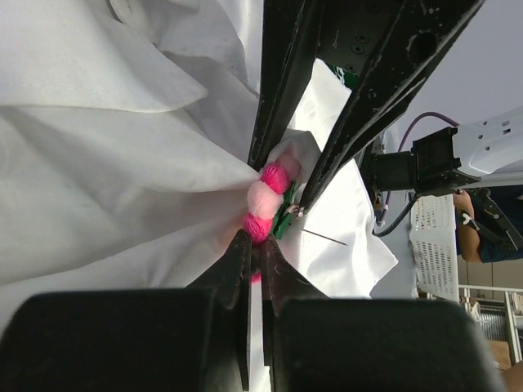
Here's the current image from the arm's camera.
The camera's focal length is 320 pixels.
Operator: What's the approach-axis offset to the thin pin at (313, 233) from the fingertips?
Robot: around 4.1 inches
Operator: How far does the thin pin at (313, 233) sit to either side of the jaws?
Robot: right by 2.1 inches
